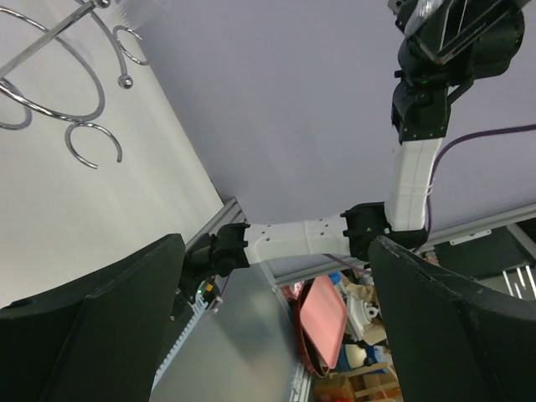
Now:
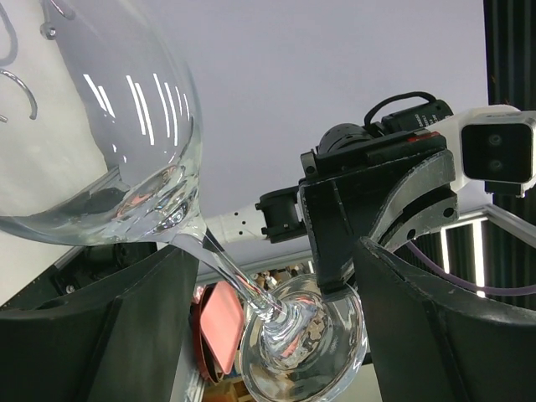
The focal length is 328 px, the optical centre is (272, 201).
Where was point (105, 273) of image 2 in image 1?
[204, 274]
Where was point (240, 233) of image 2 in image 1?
[322, 234]
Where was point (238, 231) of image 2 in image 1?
[320, 232]
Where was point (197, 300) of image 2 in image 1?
[295, 296]
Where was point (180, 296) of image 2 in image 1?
on the gripper
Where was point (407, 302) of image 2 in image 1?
on the gripper
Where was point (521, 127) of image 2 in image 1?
moved
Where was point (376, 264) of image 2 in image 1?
on the gripper
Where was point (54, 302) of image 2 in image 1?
on the gripper
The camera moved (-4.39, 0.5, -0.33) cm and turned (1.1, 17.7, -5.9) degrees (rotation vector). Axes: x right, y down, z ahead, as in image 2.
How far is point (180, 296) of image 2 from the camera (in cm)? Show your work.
Match in image 1: it moves with the camera, so can't triangulate
Depth by eye ≈ 12.3 cm
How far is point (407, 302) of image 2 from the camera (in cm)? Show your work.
Match in image 1: it moves with the camera, so can't triangulate
Depth by eye ≈ 8.7 cm
